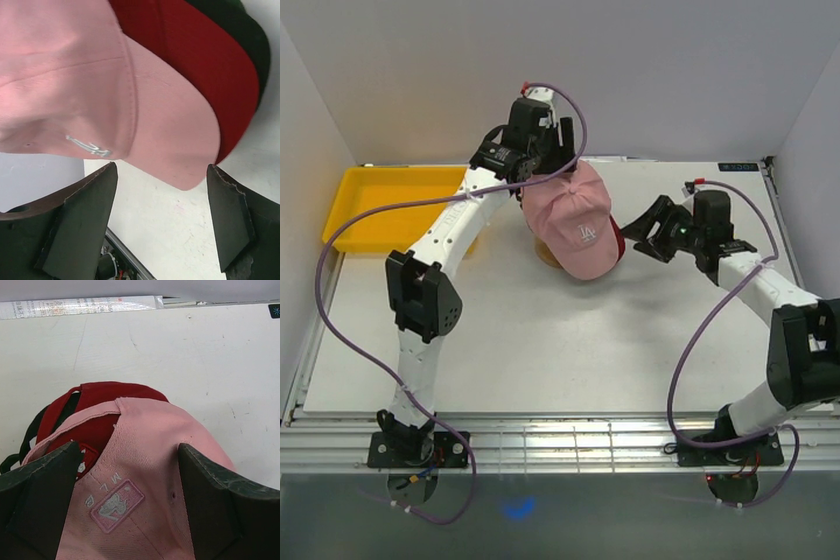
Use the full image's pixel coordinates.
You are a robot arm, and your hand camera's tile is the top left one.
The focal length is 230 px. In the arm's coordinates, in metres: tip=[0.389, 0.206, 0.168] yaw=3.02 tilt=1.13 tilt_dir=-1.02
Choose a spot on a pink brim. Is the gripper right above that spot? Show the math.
Pink brim: pixel (176, 157)
Going straight down, the gripper lands at: (279, 151)
Gap right in the picture ≈ -0.032 m
Gap up in the picture ≈ -0.001 m
Picture right, in the arm's axes = (cos(yaw), sin(yaw)) = (cos(3.02), sin(3.02)) = (-0.993, 0.121)
Picture up, in the arm's axes = (-sin(yaw), cos(yaw)) = (-0.121, -0.993)
Move = gap right × picture right + gap up × picture up = -0.032 × (-0.993, 0.121) + (-0.001) × (-0.121, -0.993) = (0.032, -0.003) m
Target = tip + move = (0.389, 0.206) + (0.032, -0.003) = (0.421, 0.203) m
Distance to move = √(0.032² + (-0.003)²) = 0.032 m
Lined up (within 0.02 m)? 0.032 ≥ 0.02, so no
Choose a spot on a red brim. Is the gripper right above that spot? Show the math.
Red brim: pixel (200, 64)
Going straight down, the gripper lands at: (279, 151)
Gap right in the picture ≈ -0.005 m
Gap up in the picture ≈ 0.072 m
Picture right, in the arm's axes = (cos(yaw), sin(yaw)) = (cos(3.02), sin(3.02)) = (-0.993, 0.121)
Picture up, in the arm's axes = (-sin(yaw), cos(yaw)) = (-0.121, -0.993)
Move = gap right × picture right + gap up × picture up = -0.005 × (-0.993, 0.121) + 0.072 × (-0.121, -0.993) = (-0.004, -0.072) m
Target = tip + move = (0.389, 0.206) + (-0.004, -0.072) = (0.385, 0.134) m
Distance to move = √((-0.004)² + (-0.072)²) = 0.072 m
Lined up (within 0.02 m)? 0.072 ≥ 0.02, so no
